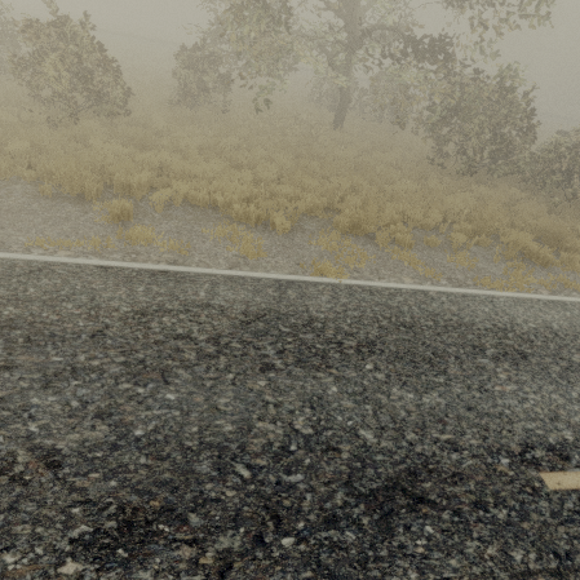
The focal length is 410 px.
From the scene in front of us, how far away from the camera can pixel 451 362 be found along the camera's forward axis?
5.57 meters

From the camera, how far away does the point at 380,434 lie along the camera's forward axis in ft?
14.1

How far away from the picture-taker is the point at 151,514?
318 cm

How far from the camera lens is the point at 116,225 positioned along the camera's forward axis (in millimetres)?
7388

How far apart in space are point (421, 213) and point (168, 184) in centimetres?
611

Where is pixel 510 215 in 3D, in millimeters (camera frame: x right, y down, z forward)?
(6457, -2241, 12378)

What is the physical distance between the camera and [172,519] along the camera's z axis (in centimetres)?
319

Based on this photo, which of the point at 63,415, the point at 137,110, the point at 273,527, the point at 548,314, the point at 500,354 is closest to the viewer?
the point at 273,527

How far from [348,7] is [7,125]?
12.7 m

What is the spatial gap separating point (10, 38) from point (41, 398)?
16589 millimetres

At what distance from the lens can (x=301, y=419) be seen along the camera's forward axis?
4.25 m

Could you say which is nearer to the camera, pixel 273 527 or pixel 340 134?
pixel 273 527

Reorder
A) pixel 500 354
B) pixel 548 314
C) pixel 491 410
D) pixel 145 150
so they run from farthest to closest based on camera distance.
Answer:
1. pixel 145 150
2. pixel 548 314
3. pixel 500 354
4. pixel 491 410

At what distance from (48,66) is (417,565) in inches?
502

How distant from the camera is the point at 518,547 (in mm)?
3635

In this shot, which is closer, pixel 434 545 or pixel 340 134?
pixel 434 545

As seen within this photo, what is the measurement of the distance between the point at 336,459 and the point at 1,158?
9.70 meters

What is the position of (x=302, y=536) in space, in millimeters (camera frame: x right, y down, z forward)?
(90, 1892, 3306)

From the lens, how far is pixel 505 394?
5233mm

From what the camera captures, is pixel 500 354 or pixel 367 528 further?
pixel 500 354

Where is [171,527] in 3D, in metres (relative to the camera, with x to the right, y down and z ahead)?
(-0.89, 1.76, 3.14)

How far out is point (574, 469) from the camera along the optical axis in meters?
4.45
